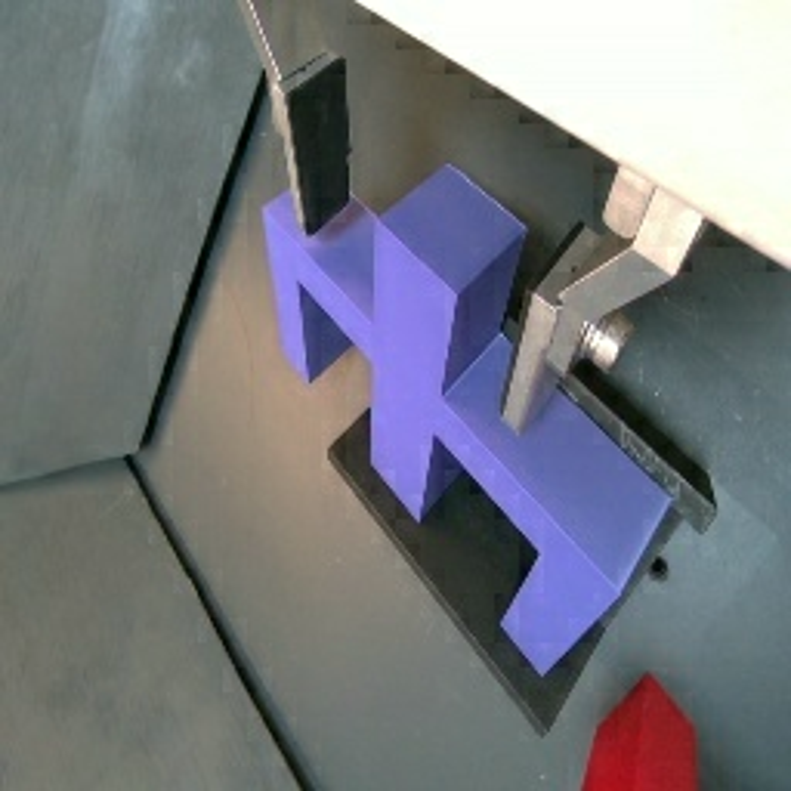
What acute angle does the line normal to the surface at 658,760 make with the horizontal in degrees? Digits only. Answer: 0
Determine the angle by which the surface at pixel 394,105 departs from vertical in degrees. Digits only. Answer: 90
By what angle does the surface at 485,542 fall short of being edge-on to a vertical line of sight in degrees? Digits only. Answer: 38
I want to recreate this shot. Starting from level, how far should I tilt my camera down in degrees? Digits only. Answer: 59
